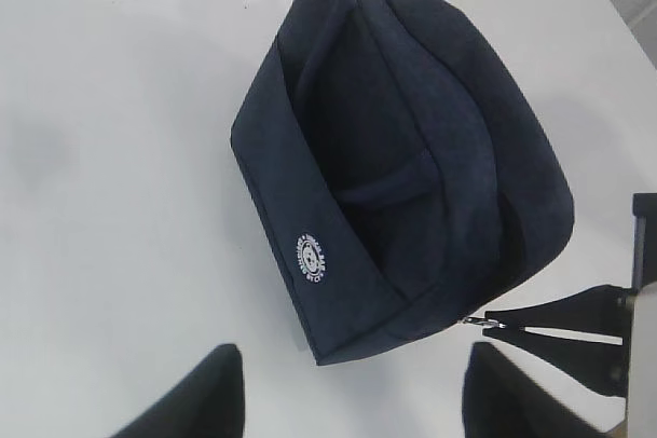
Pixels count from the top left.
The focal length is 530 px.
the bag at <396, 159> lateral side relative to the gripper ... Right
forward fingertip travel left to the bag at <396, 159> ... 18 centimeters
